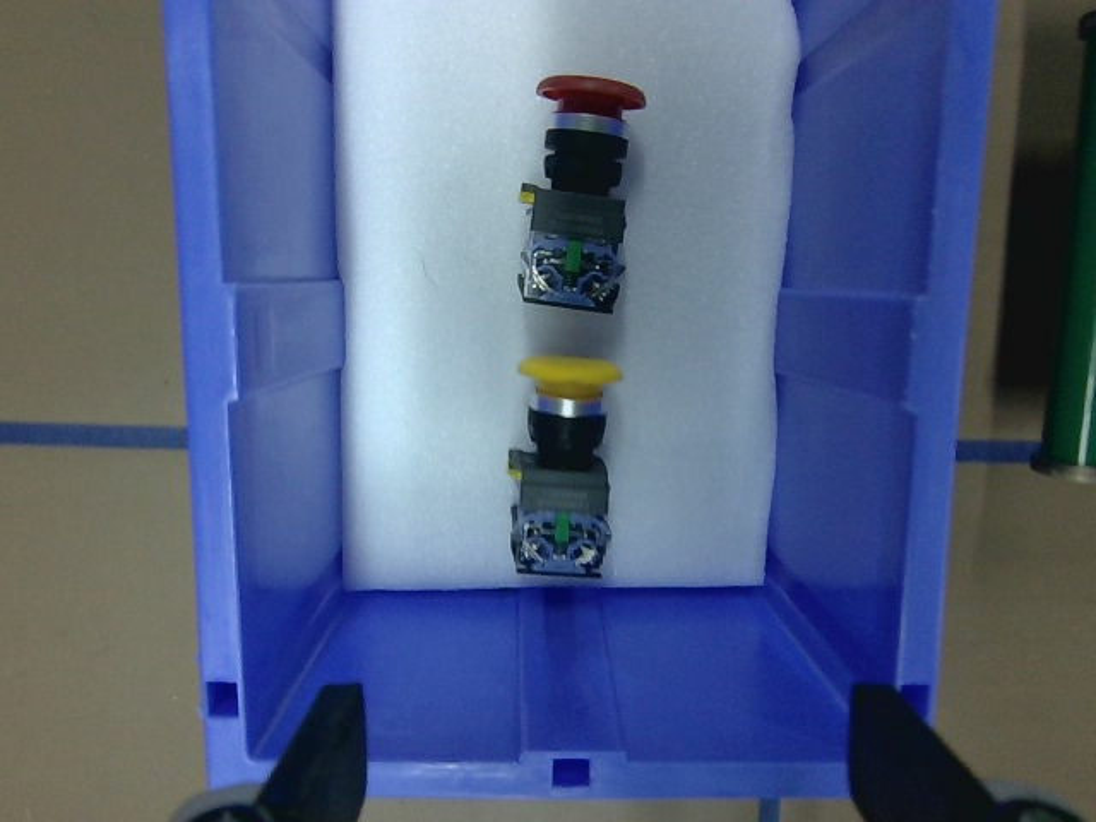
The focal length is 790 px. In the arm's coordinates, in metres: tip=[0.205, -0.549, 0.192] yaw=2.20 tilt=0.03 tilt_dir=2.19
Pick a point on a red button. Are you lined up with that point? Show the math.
Red button: at (581, 216)
Spot straight below the gripper: (578, 532)
Offset right in the picture ≈ 0.002 m
Offset up in the picture ≈ 0.112 m
Picture right, in the arm's axes = (cos(yaw), sin(yaw)) = (cos(2.20), sin(2.20)) = (-0.589, 0.808)
Picture up, in the arm's axes = (-sin(yaw), cos(yaw)) = (-0.808, -0.589)
Move = offset right × picture right + offset up × picture up = 0.002 × (-0.589, 0.808) + 0.112 × (-0.808, -0.589) = (-0.092, -0.064) m
Goal = tip + move = (0.205, -0.549) + (-0.092, -0.064) = (0.113, -0.613) m
Length of the move = √((-0.092)² + (-0.064)²) = 0.112 m
Lined up (within 0.02 m)? 0.112 ≥ 0.02, so no
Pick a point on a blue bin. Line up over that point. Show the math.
Blue bin: at (276, 341)
Spot straight below the gripper: (578, 532)
Offset right in the picture ≈ -0.089 m
Offset up in the picture ≈ 0.073 m
Picture right, in the arm's axes = (cos(yaw), sin(yaw)) = (cos(2.20), sin(2.20)) = (-0.589, 0.808)
Picture up, in the arm's axes = (-sin(yaw), cos(yaw)) = (-0.808, -0.589)
Move = offset right × picture right + offset up × picture up = -0.089 × (-0.589, 0.808) + 0.073 × (-0.808, -0.589) = (-0.007, -0.115) m
Goal = tip + move = (0.205, -0.549) + (-0.007, -0.115) = (0.198, -0.664) m
Length of the move = √((-0.007)² + (-0.115)²) = 0.115 m
Lined up before moving (within 0.02 m)? 0.115 ≥ 0.02, so no
